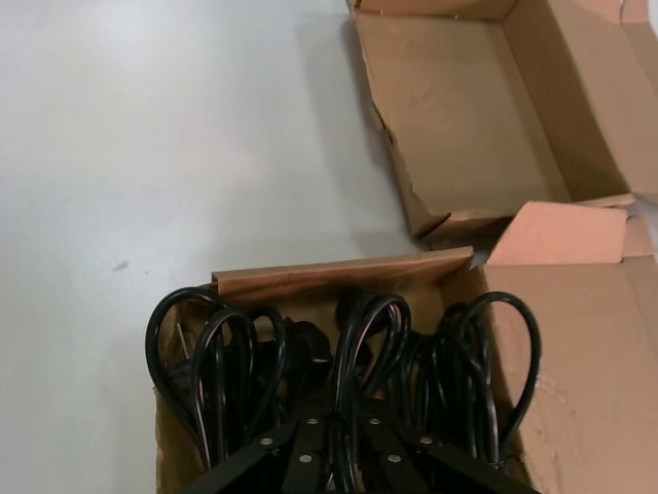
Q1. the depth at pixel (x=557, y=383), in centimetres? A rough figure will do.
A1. I'd estimate 28 centimetres.

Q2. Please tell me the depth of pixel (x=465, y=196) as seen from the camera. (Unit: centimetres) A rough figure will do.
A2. It's 35 centimetres away.

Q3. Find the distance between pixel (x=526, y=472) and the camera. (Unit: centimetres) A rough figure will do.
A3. That's 25 centimetres.

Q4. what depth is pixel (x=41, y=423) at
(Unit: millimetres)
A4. Looks like 231 millimetres.

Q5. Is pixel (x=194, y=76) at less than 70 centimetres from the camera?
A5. yes

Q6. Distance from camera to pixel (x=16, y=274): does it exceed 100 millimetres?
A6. yes

